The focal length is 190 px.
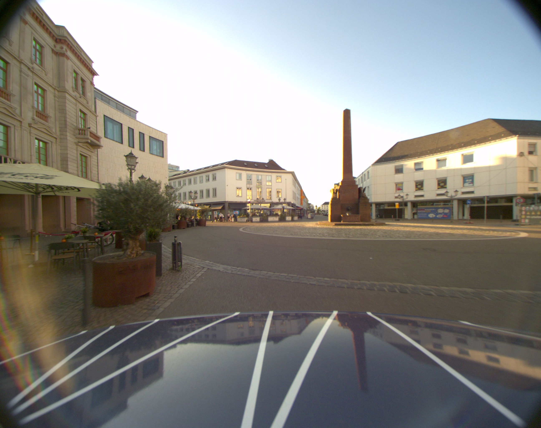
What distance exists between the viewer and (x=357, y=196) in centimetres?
1832

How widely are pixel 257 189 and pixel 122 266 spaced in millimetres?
39955

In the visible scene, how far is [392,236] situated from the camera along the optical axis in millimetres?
11020

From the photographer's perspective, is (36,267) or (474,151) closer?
(36,267)

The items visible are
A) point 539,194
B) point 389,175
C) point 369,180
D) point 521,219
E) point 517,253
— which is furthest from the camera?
point 369,180

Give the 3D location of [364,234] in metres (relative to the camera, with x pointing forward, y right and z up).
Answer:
(11.78, 5.75, -1.15)

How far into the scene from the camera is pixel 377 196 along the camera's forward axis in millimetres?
40005

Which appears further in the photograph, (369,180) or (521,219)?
(369,180)

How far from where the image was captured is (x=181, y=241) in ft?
37.5

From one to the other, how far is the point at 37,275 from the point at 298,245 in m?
8.66

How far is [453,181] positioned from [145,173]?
1906 inches

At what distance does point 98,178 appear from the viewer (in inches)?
803

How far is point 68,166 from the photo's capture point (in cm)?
1594

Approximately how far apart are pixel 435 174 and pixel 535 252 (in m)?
34.7

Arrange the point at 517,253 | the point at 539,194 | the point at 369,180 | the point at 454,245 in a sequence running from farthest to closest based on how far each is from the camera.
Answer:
the point at 369,180 → the point at 539,194 → the point at 454,245 → the point at 517,253

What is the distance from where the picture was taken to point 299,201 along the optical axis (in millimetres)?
66922

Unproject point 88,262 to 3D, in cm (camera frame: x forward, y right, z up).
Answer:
(669, -644, -162)

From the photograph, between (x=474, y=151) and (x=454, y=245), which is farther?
(x=474, y=151)

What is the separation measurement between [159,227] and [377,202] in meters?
44.7

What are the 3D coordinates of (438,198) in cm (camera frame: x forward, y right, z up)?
(3373, 2957, 317)

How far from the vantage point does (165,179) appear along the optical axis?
2910 centimetres

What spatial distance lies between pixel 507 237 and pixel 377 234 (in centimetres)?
633

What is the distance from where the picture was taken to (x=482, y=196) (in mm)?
29386
